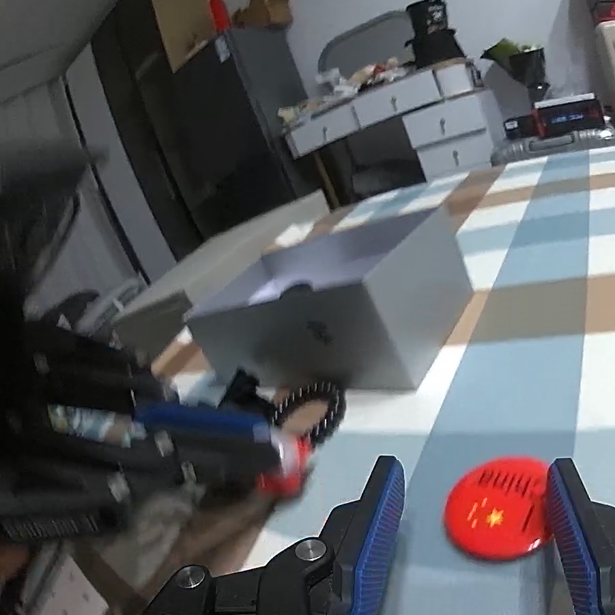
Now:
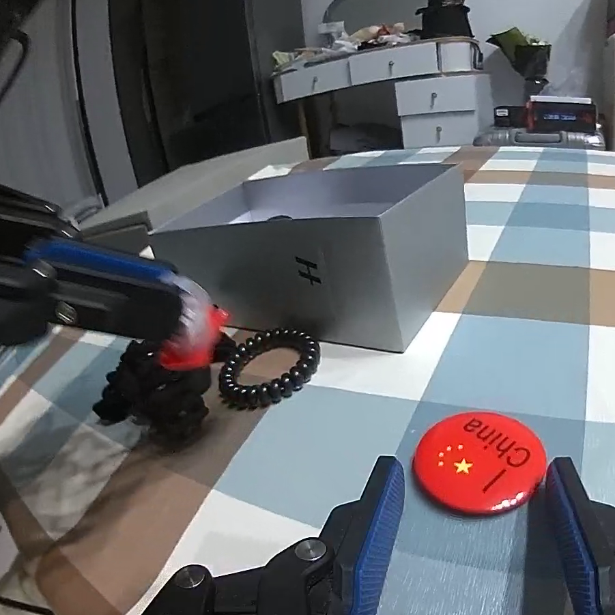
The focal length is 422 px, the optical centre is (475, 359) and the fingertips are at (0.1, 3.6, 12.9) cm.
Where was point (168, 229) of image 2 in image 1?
[200, 313]
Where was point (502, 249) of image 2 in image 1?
[506, 273]
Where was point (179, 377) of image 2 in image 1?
[225, 443]
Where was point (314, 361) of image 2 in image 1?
[341, 409]
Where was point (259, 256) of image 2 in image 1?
[278, 328]
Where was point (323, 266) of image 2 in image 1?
[332, 327]
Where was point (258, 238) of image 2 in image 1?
[274, 312]
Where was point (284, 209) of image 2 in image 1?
[304, 273]
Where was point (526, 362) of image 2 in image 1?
[526, 381]
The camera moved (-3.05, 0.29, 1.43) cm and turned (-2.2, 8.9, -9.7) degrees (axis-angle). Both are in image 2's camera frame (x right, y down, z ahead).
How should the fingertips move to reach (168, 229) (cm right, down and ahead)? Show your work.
Match in image 1: (200, 313)
Lens distortion: too large to triangulate
Estimated depth ≈ 21.1 cm
Right of the camera ≈ -20.1 cm
Down from the camera ≈ -8.6 cm
Offset = (right, down, depth) - fingertips = (-20.1, -8.6, 21.1) - (0.1, 3.6, 12.9) = (-20.2, -12.2, 8.2) cm
Is that point where the fingertips would close? no
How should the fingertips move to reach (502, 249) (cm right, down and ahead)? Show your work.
Match in image 1: (506, 273)
Lens distortion: small
With the camera's turn undone = (506, 273) rotated by (2.2, -8.9, 9.7) degrees = (456, 257)
Parallax in x = 456 - 502 = -46 px
Pixels from centre = 456 - 475 = -19 px
Depth = (focal length × move right - pixels from centre × move ahead) / parallax = (422 × (-3.05) - (-19) × 1.43) / (-46) = (-1287.1 - (-27.17)) / (-46) = -1259.93 / (-46) = 27.4 cm
Right of the camera ≈ 1.8 cm
Down from the camera ≈ -7.4 cm
Offset = (right, down, depth) - fingertips = (1.8, -7.4, 27.4) - (0.1, 3.6, 12.9) = (1.7, -11.0, 14.5) cm
Is that point where the fingertips would close? no
